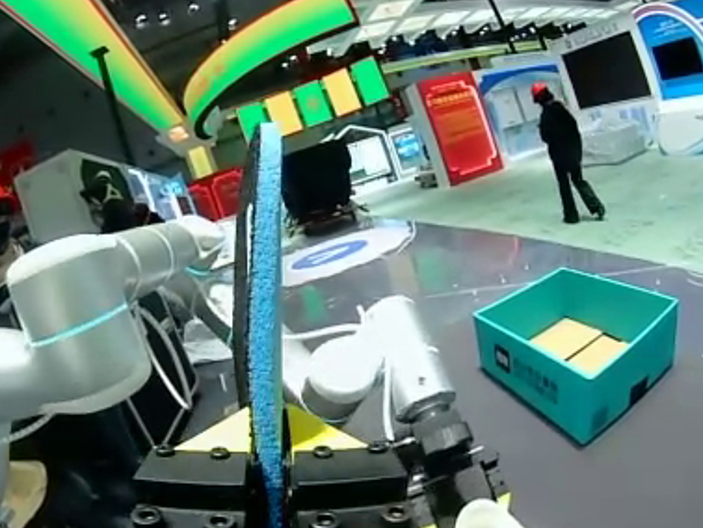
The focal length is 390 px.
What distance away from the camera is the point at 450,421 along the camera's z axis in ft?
1.530

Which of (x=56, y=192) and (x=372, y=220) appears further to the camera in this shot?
(x=372, y=220)

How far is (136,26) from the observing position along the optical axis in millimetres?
5648

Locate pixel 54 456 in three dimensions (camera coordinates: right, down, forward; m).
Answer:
(-1.139, 0.793, 1.102)

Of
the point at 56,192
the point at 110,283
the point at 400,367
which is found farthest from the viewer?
the point at 56,192

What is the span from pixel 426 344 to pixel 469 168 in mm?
8212

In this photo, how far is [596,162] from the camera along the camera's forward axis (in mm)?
6006

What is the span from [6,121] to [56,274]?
7.797 metres

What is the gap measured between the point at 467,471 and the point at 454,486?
2.8 cm

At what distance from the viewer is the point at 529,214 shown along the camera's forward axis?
4968 millimetres

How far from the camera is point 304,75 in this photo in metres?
7.805

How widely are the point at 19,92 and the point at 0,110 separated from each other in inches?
20.12

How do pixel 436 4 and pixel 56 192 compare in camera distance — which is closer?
pixel 56 192

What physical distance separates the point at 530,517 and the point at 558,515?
4.4 centimetres

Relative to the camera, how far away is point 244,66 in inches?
272.17

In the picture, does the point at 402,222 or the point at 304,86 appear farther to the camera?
the point at 304,86

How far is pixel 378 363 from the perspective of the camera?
1.809ft

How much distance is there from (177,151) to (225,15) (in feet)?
10.067

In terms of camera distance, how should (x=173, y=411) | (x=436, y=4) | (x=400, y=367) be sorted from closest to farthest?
(x=400, y=367)
(x=173, y=411)
(x=436, y=4)

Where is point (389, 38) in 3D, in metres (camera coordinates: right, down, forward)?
(1.153, -5.394, 8.410)

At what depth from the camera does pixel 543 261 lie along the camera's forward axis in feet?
11.586

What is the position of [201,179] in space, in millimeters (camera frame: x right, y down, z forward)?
(-3052, -1781, 7607)

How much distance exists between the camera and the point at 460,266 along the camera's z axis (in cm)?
419.4
